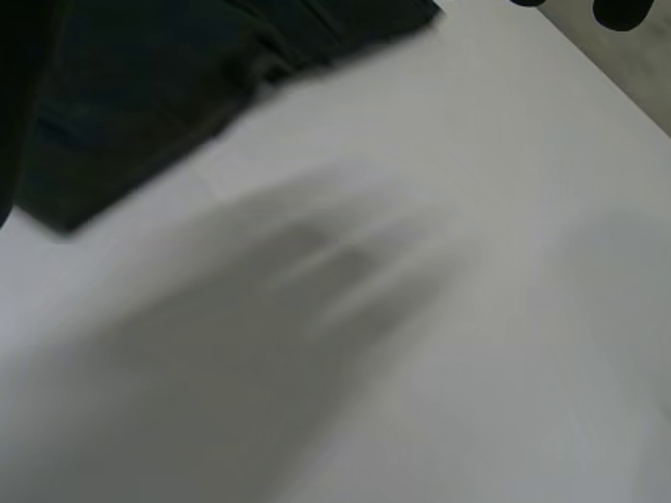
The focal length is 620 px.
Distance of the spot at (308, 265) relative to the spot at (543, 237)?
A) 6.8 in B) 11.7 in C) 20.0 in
A) 6.8 in
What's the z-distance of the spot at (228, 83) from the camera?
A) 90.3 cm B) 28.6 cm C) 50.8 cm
B) 28.6 cm
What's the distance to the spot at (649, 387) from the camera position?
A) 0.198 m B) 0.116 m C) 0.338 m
C) 0.338 m
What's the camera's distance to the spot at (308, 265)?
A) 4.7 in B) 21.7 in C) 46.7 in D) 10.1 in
D) 10.1 in
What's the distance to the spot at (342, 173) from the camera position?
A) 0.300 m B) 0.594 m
A) 0.300 m
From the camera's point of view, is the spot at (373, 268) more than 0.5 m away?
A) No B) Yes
A) No
